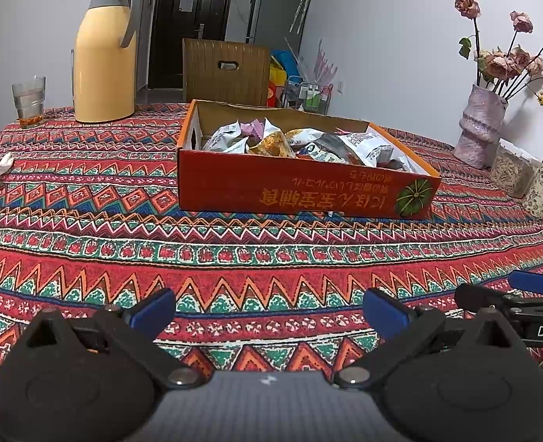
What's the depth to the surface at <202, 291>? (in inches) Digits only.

8.7

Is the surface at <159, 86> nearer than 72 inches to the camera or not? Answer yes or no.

No.

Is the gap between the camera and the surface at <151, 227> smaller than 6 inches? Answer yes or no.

No.

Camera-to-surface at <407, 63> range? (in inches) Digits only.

46.6

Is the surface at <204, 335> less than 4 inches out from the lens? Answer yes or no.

No.

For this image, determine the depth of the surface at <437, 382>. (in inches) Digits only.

2.0

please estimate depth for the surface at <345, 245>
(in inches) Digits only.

11.9

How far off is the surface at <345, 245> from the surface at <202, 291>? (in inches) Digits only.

6.2

